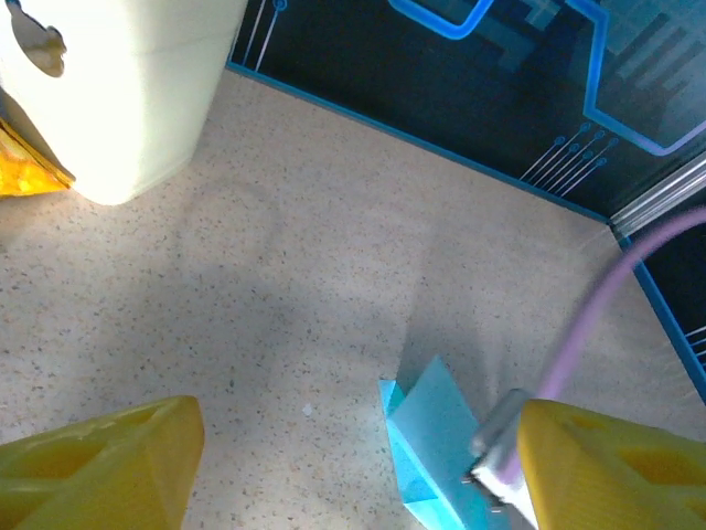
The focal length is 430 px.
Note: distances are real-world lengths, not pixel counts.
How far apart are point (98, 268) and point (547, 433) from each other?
13.38 inches

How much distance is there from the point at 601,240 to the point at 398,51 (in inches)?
20.29

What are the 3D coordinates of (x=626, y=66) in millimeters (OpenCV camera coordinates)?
(408, -295, 635)

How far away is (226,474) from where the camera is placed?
11.45 inches

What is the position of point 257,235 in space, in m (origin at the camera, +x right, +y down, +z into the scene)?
(-0.093, -0.028, 0.419)

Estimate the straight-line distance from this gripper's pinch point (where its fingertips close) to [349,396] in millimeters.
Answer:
285

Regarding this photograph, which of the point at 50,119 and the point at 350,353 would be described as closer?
the point at 50,119

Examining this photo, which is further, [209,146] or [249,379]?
[209,146]

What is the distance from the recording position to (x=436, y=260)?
0.529 meters

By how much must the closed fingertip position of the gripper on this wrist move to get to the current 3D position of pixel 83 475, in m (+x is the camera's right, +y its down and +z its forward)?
(-0.041, -0.003, -0.031)

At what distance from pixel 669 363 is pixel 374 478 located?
0.574 m

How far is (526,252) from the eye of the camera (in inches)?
25.23

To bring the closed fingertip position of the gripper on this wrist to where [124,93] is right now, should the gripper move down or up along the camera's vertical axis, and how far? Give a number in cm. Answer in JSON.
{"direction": "up", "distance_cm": 14.9}

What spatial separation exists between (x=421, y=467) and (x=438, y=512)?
39mm

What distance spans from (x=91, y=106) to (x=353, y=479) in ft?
1.085

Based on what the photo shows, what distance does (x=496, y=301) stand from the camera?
53.9cm

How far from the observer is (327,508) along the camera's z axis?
30.9cm

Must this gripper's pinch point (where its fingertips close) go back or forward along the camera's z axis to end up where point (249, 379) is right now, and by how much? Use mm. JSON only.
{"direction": "forward", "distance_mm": 242}

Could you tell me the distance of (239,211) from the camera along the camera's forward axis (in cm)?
42.5

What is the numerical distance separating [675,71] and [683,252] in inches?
13.31

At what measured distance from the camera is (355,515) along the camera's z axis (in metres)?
0.315

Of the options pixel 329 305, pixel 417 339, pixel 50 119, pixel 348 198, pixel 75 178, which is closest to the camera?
pixel 50 119

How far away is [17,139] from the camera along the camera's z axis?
1.065ft

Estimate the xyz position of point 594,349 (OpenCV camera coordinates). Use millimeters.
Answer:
(329, 116, 582)

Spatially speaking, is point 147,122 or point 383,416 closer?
point 147,122

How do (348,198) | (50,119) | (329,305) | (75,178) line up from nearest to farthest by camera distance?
(50,119) < (75,178) < (329,305) < (348,198)

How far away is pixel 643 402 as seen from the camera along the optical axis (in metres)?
0.568
